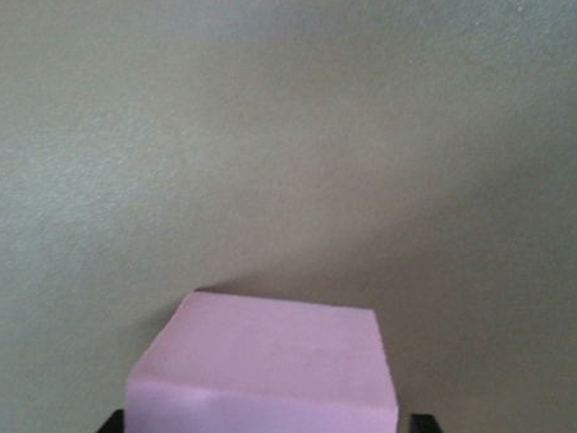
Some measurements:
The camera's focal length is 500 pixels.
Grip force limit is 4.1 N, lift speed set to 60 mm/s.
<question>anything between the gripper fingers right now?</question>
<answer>Yes, a pale pink block</answer>
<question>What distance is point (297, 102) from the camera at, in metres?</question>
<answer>Along the camera's viewing axis, point (297, 102) is 0.149 metres out.</answer>
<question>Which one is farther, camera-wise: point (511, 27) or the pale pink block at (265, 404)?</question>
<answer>Looking at point (511, 27) and the pale pink block at (265, 404), the one further back is point (511, 27).</answer>
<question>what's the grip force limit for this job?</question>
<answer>The grip force limit is 4.1 N.</answer>
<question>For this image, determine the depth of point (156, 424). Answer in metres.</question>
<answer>The depth of point (156, 424) is 0.108 metres.</answer>
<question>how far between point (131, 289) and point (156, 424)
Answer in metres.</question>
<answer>Point (131, 289) and point (156, 424) are 0.064 metres apart.</answer>
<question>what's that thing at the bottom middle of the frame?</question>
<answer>It's a pale pink block with flat faces and straight edges.</answer>
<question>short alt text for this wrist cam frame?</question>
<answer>Pink block above a plain grey-brown surface</answer>
